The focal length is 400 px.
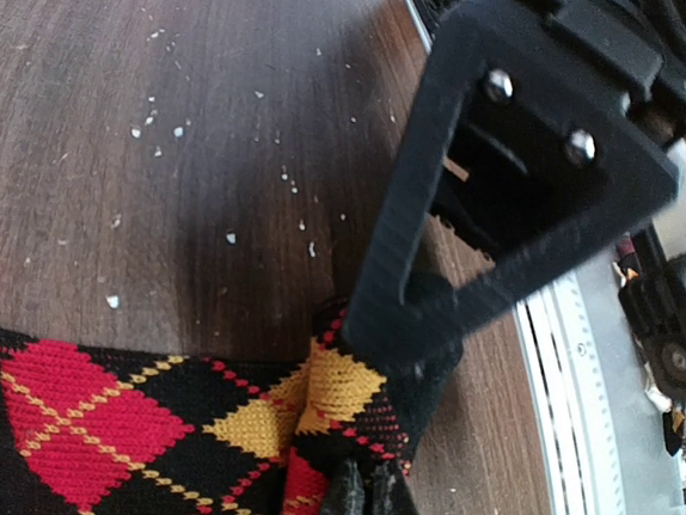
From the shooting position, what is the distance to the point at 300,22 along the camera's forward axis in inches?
7.82

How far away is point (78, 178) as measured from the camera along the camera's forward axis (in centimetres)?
9.4

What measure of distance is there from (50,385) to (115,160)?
0.216ft

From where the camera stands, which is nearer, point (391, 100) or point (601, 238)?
point (601, 238)

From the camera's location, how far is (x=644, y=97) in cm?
6.6

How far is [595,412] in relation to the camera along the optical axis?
239 mm

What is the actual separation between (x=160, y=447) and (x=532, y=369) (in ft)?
0.647

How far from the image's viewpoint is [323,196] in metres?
0.153

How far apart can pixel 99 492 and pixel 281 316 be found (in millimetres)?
72

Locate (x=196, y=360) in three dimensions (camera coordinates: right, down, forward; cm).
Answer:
(-3.8, 2.6, 9.7)

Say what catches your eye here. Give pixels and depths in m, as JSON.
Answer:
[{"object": "sock", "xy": [102, 418], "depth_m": 0.074}]

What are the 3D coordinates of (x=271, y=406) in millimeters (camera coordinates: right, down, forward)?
(-19, 39, 101)

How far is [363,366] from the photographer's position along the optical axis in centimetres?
9.1

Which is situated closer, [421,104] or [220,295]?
[421,104]

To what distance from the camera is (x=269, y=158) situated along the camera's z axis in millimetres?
143

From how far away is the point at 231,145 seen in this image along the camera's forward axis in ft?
0.441

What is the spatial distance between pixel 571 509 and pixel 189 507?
0.220 m

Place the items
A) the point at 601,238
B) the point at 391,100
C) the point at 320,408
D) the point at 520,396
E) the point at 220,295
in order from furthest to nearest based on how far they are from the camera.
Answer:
the point at 391,100
the point at 520,396
the point at 220,295
the point at 320,408
the point at 601,238
